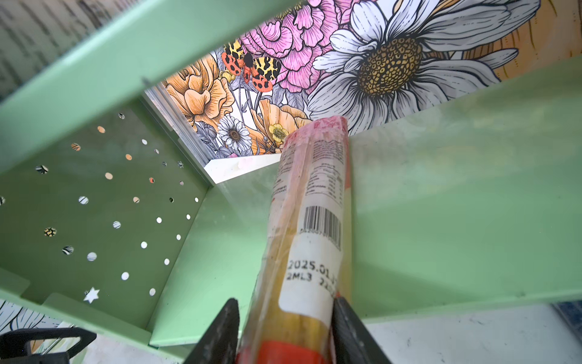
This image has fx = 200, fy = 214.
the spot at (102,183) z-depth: 17.7 centimeters
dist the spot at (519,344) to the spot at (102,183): 38.0 centimeters
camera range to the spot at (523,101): 18.7 centimeters
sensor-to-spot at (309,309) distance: 8.6 centimeters
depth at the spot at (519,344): 17.2 centimeters
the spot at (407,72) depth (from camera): 34.9 centimeters
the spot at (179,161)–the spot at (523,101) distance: 36.7 centimeters
